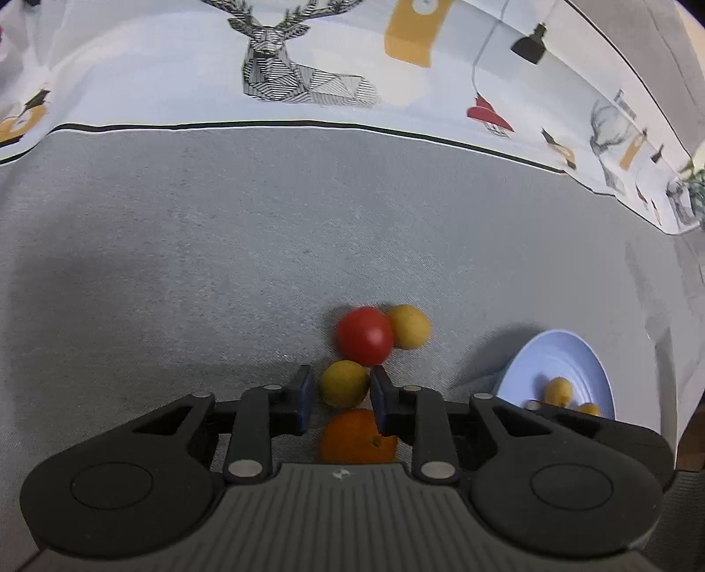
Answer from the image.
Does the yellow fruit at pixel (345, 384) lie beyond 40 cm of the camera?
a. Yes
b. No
b.
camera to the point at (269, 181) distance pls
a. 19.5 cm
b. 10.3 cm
a.
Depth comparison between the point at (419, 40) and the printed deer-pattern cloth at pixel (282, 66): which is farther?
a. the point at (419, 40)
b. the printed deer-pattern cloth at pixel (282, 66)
a.
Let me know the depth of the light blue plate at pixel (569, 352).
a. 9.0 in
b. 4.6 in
a.
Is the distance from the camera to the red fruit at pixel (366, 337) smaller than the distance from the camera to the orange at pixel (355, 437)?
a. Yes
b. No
b.
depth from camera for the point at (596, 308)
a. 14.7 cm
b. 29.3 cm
b.
